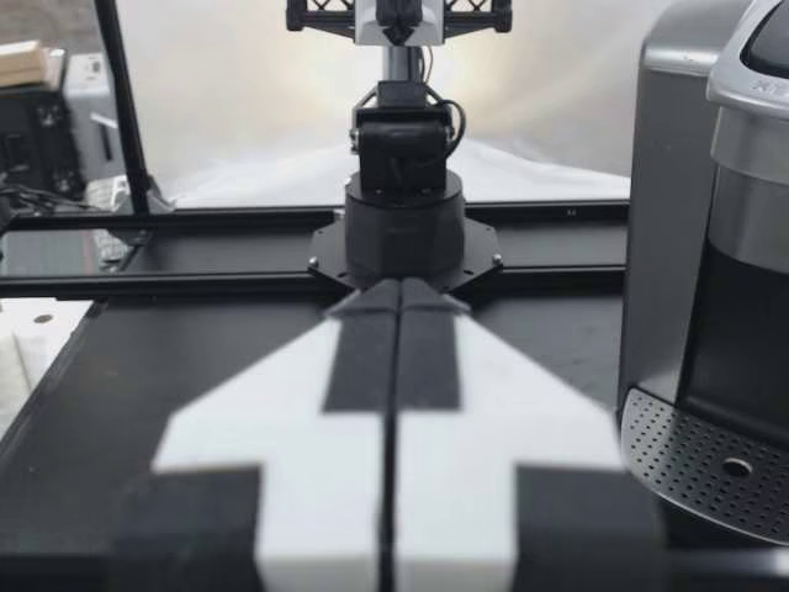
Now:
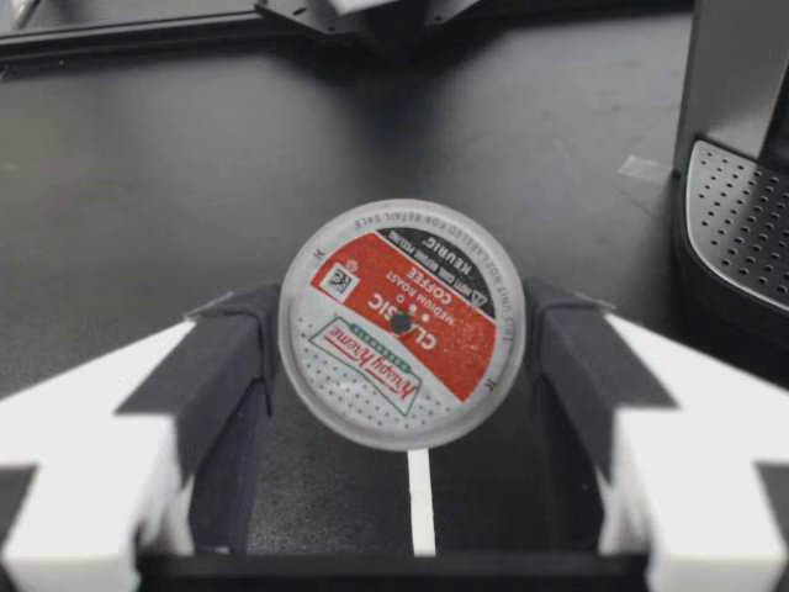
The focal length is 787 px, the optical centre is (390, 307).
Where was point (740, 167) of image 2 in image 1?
[661, 408]
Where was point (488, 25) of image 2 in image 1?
[483, 294]
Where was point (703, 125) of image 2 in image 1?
[636, 377]
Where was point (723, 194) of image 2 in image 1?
[648, 427]
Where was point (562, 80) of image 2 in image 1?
[537, 339]
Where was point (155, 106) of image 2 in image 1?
[224, 336]
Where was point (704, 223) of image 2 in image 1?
[633, 446]
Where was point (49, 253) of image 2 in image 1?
[138, 439]
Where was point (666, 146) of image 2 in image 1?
[612, 391]
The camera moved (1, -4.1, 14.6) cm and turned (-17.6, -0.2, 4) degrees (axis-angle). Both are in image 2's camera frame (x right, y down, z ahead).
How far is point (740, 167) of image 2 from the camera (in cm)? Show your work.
Same point in image 1: (661, 408)
Lens distortion: small
Without the rotation = (661, 408) rotated by (17.6, 0.2, -4) degrees = (665, 145)
Parallax in x = 665 − 740 = -75 px
Pixels from centre = 665 − 390 = 275 px
Depth = (focal length × move right − pixels from centre × move ahead) / parallax = (787 × 1 − 275 × 14.6) / (-75) = (787 − 4015) / (-75) = -3228 / (-75) = 43.0 cm
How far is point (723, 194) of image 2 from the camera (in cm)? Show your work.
Same point in image 1: (648, 427)
Lens distortion: small
Without the rotation = (648, 427) rotated by (17.6, 0.2, -4) degrees = (651, 165)
Parallax in x = 651 − 723 = -72 px
Pixels from centre = 651 − 390 = 261 px
Depth = (focal length × move right − pixels from centre × move ahead) / parallax = (787 × 1 − 261 × 14.6) / (-72) = (787 − 3810.6) / (-72) = -3023.6 / (-72) = 42.0 cm
